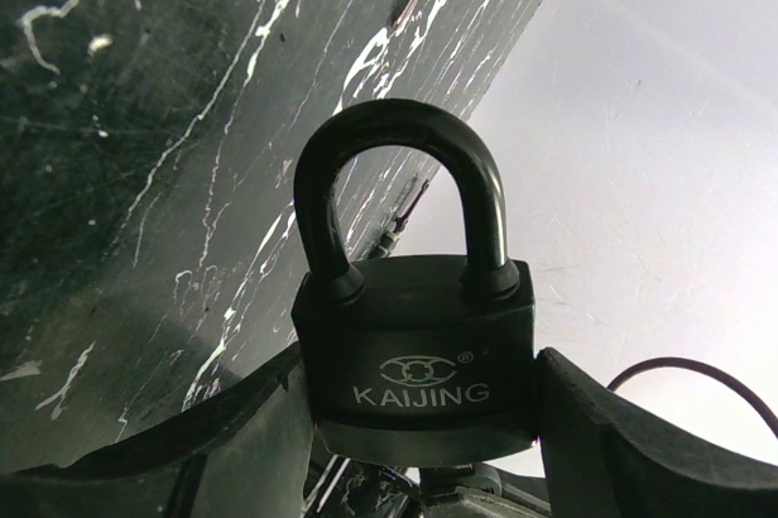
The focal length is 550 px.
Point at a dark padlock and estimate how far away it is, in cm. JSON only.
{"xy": [411, 322], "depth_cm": 11.1}
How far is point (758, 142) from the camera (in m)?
0.654
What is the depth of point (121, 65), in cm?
5.7
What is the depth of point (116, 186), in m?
0.069
